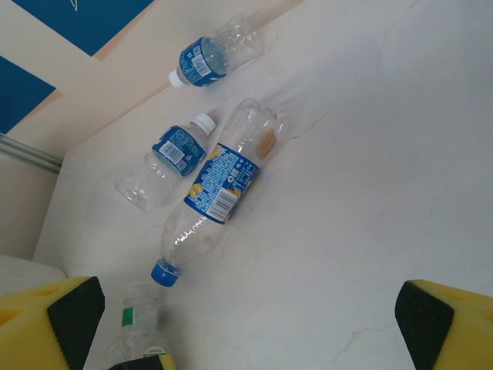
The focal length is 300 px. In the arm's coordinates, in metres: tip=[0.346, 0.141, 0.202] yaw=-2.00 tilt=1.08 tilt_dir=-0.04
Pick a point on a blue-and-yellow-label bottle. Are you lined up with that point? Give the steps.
Blue-and-yellow-label bottle: pixel (220, 182)
Where the gripper would land if it went straight down: (389, 324)
Error right in the image ≈ -0.131 m
Error up in the image ≈ 0.139 m
Image right, in the arm's axes = (cos(yaw), sin(yaw)) = (cos(-2.00), sin(-2.00)) = (-0.416, -0.909)
Image up, in the arm's axes = (-sin(yaw), cos(yaw)) = (0.909, -0.416)
Move = error right × image right + error up × image up = -0.131 × (-0.416, -0.909) + 0.139 × (0.909, -0.416) = (0.181, 0.061) m
New position = tip + move = (0.346, 0.141) + (0.181, 0.061) = (0.527, 0.202) m
Length of the move = √(0.181² + 0.061²) = 0.191 m
Lined up (within 0.02 m)? 0.191 ≥ 0.02, so no
